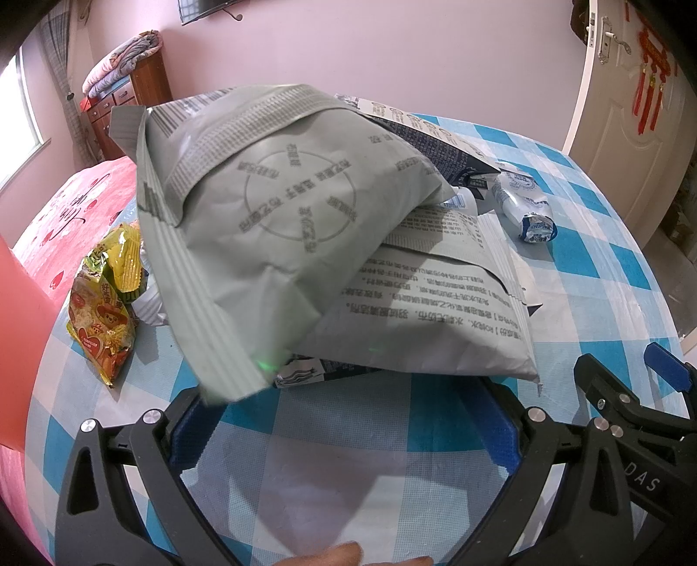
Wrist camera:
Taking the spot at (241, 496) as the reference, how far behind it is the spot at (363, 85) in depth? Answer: 0.983 m.
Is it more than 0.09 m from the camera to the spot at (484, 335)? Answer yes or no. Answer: No.
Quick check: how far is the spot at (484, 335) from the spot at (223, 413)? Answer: 0.109 m.
